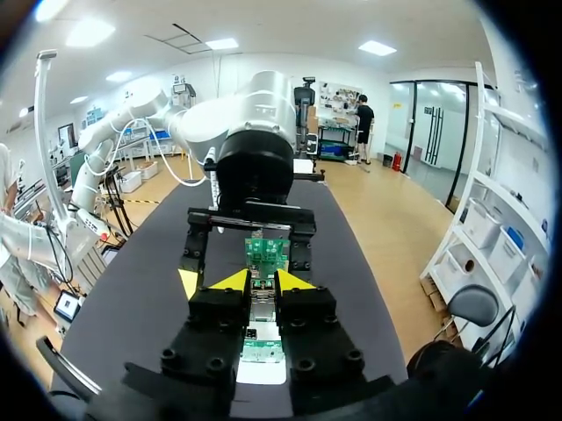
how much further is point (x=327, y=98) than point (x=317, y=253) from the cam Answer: 299 centimeters
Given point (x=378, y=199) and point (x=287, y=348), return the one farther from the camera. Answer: point (x=378, y=199)
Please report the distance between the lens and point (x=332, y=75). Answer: 316 centimeters
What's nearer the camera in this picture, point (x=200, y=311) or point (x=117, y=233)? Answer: point (x=200, y=311)
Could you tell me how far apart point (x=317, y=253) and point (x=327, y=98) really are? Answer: 403 centimeters
